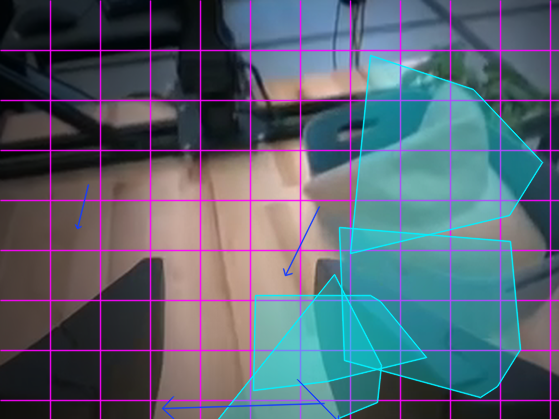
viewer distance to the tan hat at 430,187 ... 49.8 cm
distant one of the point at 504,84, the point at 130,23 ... the point at 130,23
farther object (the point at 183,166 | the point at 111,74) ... the point at 111,74
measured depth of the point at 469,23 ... 314.3 cm
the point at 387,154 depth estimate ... 47.9 cm
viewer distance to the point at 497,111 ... 67.7 cm
